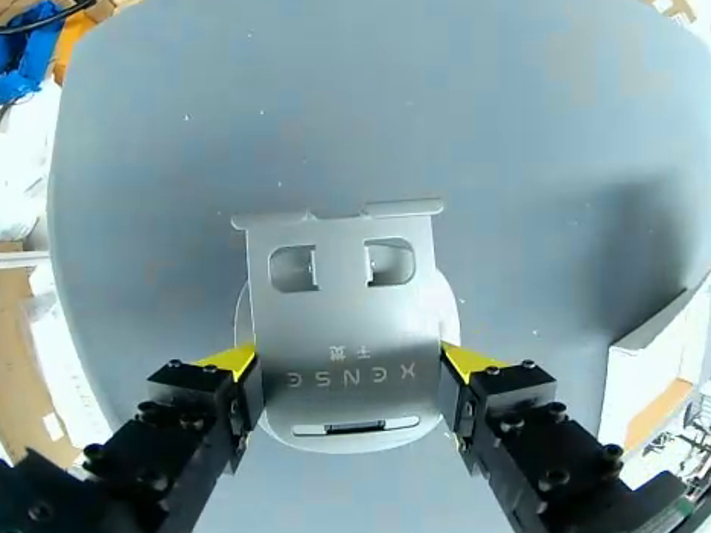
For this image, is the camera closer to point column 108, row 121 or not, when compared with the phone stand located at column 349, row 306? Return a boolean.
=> false
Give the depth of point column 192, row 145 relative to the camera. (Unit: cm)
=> 19.5cm from the camera.
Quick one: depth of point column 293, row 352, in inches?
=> Depth: 4.0in.
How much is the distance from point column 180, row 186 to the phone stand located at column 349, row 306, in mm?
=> Straight line: 169mm.
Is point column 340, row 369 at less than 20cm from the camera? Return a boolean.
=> true
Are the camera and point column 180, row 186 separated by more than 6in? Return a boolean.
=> true
